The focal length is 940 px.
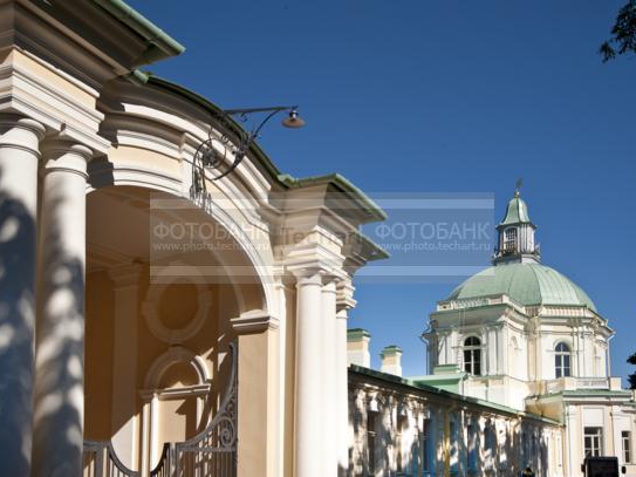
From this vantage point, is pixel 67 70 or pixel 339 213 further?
pixel 339 213

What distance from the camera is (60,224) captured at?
764 cm

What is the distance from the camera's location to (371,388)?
59.5ft

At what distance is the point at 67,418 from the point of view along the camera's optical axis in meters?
7.36

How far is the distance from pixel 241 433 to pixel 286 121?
388 centimetres

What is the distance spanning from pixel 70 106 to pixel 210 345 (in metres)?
5.37

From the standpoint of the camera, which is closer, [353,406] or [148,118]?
[148,118]

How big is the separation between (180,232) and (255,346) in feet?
5.54

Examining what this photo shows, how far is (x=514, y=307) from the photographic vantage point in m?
49.4

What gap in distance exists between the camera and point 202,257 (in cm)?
1226

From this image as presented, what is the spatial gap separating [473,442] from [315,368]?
56.3 ft

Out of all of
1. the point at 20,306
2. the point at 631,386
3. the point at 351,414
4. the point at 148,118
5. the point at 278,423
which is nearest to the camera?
the point at 20,306

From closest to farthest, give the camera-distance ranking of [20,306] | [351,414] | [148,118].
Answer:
[20,306], [148,118], [351,414]

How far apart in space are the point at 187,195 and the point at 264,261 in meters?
1.85

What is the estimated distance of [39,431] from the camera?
24.0ft

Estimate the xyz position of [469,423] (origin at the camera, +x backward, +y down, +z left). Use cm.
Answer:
(-2689, 528, -431)

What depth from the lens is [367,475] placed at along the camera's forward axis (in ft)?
57.1

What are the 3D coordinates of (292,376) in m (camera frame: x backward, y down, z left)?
(-11.74, 1.72, 0.32)

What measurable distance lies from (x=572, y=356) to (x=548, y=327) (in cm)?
196

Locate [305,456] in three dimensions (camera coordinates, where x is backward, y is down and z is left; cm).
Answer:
(-1124, 260, 15)

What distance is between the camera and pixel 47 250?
762 cm

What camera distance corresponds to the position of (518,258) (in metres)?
58.5

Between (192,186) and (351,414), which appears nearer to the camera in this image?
(192,186)
